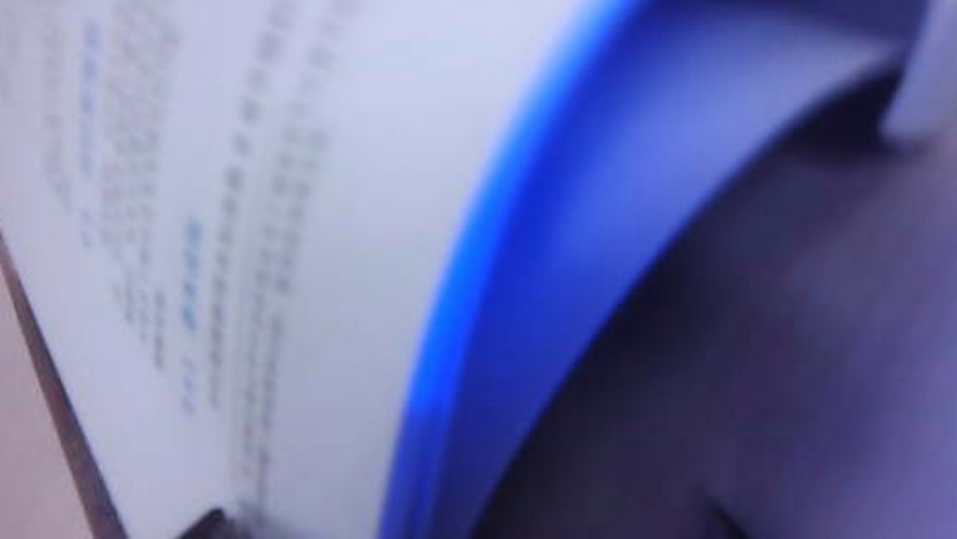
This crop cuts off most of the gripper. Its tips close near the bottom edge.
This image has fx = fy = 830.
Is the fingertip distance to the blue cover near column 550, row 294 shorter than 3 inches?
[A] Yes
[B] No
A
